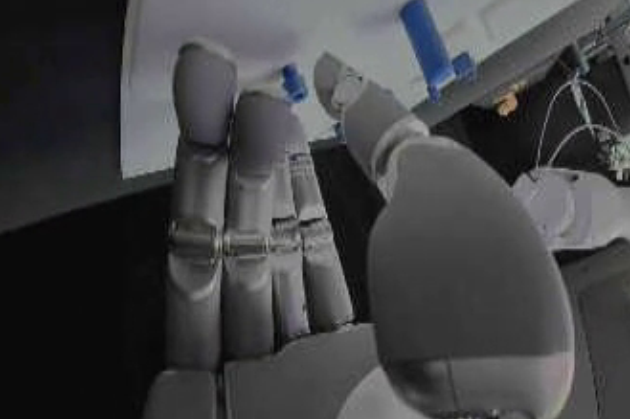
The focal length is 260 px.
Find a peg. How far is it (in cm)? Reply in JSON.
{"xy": [422, 43], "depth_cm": 12.2}
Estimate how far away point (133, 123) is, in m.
0.104
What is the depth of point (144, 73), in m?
0.082
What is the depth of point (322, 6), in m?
0.109
